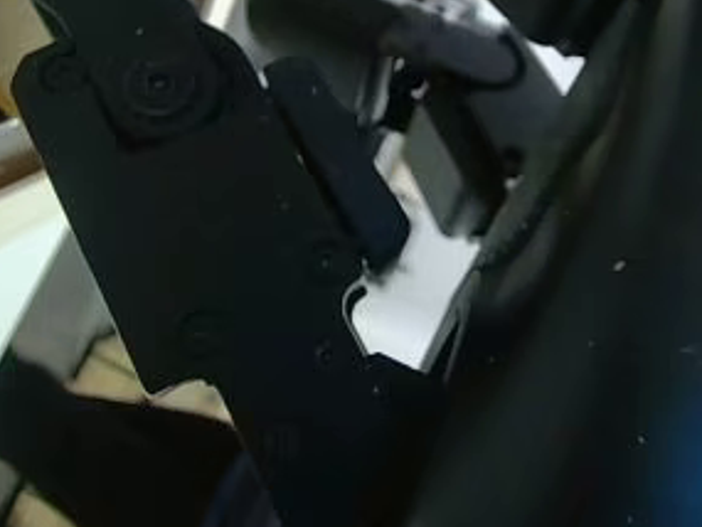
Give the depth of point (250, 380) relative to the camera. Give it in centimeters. Roughly 7.4 centimeters
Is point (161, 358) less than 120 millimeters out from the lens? Yep
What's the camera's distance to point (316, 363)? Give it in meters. Roughly 0.074 meters
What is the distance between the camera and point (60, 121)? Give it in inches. Roughly 3.1 inches
